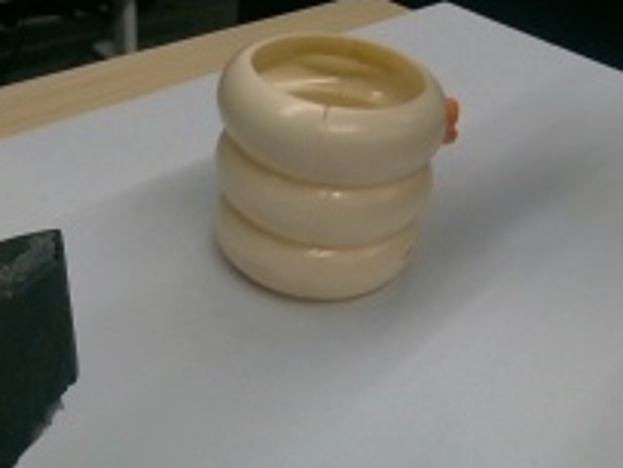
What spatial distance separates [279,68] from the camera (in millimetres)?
321

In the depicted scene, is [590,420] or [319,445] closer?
[319,445]

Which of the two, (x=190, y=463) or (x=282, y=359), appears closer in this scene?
(x=190, y=463)

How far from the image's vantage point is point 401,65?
31.0cm

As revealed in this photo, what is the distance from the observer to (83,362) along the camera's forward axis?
0.271 metres

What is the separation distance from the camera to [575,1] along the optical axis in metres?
1.054

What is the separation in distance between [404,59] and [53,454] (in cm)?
22.0

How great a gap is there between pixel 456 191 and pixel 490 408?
16.8 cm

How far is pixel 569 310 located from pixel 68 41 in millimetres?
1986

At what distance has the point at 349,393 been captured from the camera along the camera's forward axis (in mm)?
276

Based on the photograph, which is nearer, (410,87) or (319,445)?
(319,445)

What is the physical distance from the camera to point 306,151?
263 millimetres

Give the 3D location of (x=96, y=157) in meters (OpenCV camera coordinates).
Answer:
(-0.126, -0.045, 0.391)

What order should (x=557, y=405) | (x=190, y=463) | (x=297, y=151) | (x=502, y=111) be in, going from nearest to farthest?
(x=190, y=463)
(x=297, y=151)
(x=557, y=405)
(x=502, y=111)

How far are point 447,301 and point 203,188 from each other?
5.96 inches

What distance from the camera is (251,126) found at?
0.882 ft

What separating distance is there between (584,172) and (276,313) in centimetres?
26.7

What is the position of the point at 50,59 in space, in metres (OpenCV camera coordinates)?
(-0.744, -0.498, 1.901)

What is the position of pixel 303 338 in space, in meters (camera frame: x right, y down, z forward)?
(-0.003, 0.046, 0.298)

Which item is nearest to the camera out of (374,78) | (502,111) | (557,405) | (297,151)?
(297,151)

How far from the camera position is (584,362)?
0.308 m

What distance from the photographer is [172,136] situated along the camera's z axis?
421mm

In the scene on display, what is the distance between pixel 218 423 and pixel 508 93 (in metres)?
0.402
